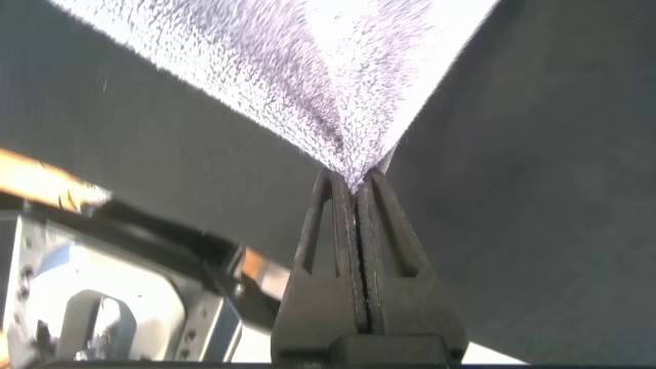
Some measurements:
Measure the straight-line distance from point <628, 18> to point <70, 55>. Answer in cm. 29.8
How far does the camera sit from point <643, 175>? Answer in cm. 18.7
Given 30 cm, is point <506, 96> nearer the camera than that? Yes
distance point <453, 256> and point <541, 56>
Answer in cm. 13.2
Determine whether point <541, 56> or point <453, 256> is closer to the camera. point <541, 56>
Camera-to-point <653, 129> range? Answer in cm. 17.5
